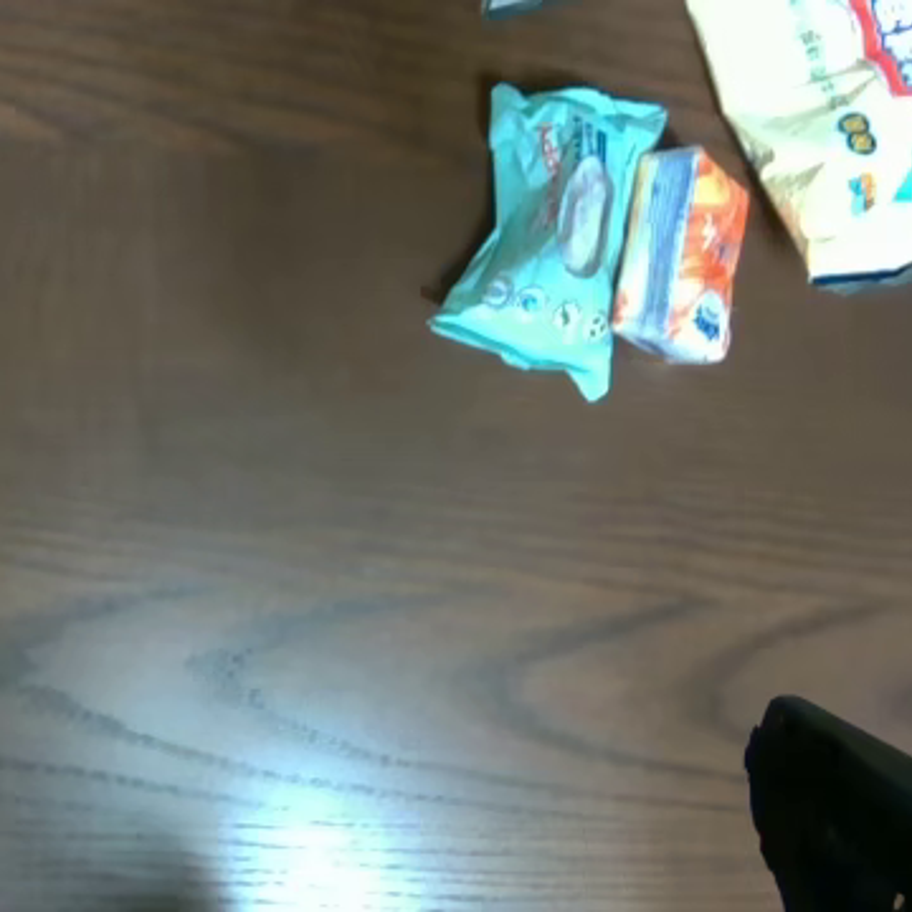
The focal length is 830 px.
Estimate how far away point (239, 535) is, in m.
0.34
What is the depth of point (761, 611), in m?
0.36
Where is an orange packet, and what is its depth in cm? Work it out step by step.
Position in the image: (690, 203)
Endpoints: (667, 358), (696, 147)
Size in the image = √((696 - 667)² + (358 - 147)²) = 213 px
Real size ≈ 8.0 cm
Distance = focal length × real size / size in the image = 830 × 8.0 / 213 = 31.2 cm
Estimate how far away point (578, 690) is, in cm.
35.0
